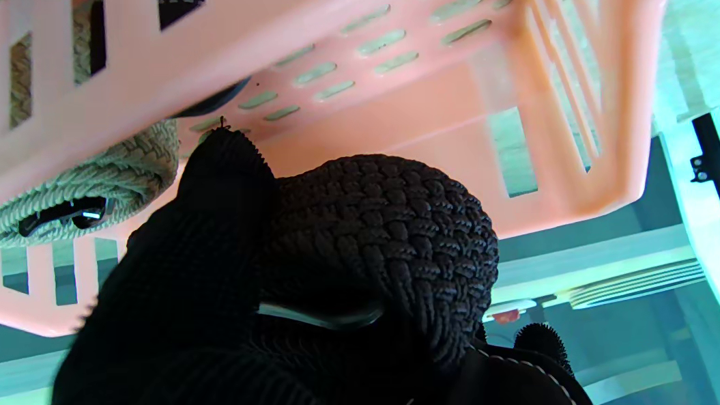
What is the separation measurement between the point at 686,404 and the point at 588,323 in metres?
0.161

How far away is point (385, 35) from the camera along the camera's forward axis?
14.1cm

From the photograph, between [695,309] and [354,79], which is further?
[695,309]

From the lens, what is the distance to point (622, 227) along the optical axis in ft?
1.665

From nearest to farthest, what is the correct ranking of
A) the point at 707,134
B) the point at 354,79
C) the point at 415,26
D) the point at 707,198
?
1. the point at 415,26
2. the point at 354,79
3. the point at 707,134
4. the point at 707,198

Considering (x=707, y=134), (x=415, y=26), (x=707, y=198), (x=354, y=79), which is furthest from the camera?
(x=707, y=198)

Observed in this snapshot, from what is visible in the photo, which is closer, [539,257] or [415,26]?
[415,26]

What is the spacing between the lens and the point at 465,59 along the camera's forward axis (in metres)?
0.162

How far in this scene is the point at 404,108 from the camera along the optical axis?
177 mm

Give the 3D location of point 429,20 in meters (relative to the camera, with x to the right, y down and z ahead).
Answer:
(0.026, -0.065, 0.139)

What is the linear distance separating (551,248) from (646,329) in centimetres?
16.6

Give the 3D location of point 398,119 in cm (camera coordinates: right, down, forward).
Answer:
(1.9, -3.9, 17.9)

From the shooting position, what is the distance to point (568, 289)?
481 millimetres

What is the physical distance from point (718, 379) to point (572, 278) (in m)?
0.234

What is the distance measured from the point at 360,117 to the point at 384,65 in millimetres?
31

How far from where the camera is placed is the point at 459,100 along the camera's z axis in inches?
6.60

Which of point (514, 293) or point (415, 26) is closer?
point (415, 26)

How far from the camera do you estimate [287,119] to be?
0.185 metres

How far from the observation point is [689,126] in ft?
1.637

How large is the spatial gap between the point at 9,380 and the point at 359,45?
0.435 m

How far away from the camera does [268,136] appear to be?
7.79 inches

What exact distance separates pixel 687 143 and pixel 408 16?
0.581 metres

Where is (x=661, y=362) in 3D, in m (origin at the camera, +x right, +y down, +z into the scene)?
(0.402, 0.213, 0.456)
